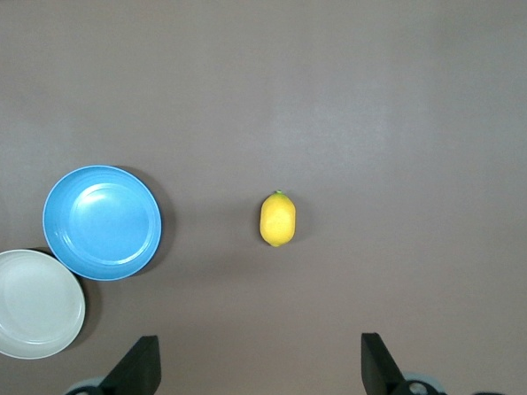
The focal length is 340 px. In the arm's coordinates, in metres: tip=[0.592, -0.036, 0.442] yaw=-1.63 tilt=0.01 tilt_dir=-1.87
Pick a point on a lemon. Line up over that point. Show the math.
Lemon: pixel (278, 208)
Where the gripper would land: (273, 222)
Offset right in the image ≈ 0.010 m
Offset up in the image ≈ 0.023 m
Image right, in the arm's axes = (cos(yaw), sin(yaw)) = (cos(-1.63), sin(-1.63)) = (-0.059, -0.998)
Image up, in the arm's axes = (-sin(yaw), cos(yaw)) = (0.998, -0.059)
Move = offset right × image right + offset up × image up = 0.010 × (-0.059, -0.998) + 0.023 × (0.998, -0.059) = (0.022, -0.011) m
New position = tip + move = (0.592, -0.036) + (0.022, -0.011) = (0.614, -0.047) m
Distance to move = √(0.022² + (-0.011)²) = 0.025 m
Lined up to begin with (within 0.02 m)? 0.025 ≥ 0.02, so no
